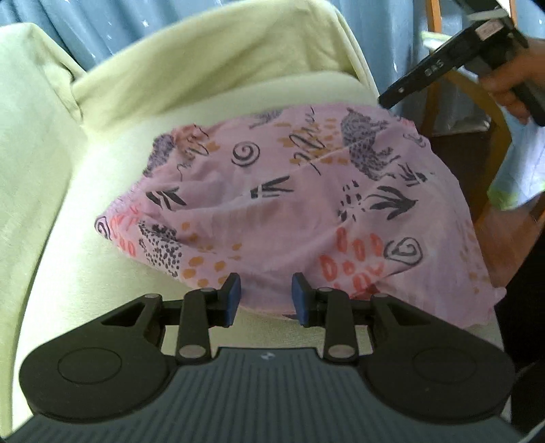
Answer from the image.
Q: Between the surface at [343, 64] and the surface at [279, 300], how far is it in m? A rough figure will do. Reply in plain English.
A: Roughly 0.47 m.
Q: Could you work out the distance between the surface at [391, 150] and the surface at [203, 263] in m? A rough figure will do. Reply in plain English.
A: Around 0.19 m, point to point.
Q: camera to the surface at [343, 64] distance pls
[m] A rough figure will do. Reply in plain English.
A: The depth is 0.42 m.
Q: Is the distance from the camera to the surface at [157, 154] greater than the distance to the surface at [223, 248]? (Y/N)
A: Y
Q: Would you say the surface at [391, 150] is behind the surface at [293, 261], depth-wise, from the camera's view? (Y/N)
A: Y
